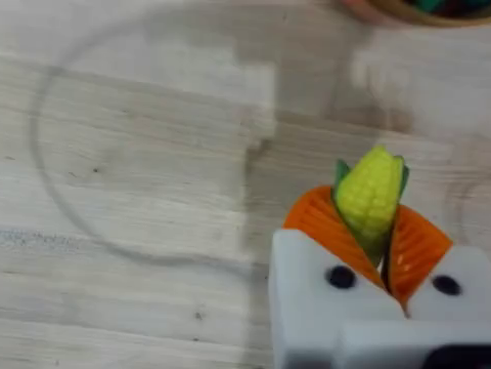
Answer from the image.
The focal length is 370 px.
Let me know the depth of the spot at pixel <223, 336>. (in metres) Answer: 0.361
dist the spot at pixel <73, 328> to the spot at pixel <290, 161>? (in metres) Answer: 0.256
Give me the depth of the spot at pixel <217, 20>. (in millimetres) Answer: 279
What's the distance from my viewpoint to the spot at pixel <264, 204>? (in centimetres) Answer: 32.3
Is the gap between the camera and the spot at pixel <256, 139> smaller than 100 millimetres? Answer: No
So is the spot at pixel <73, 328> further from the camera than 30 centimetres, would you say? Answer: Yes
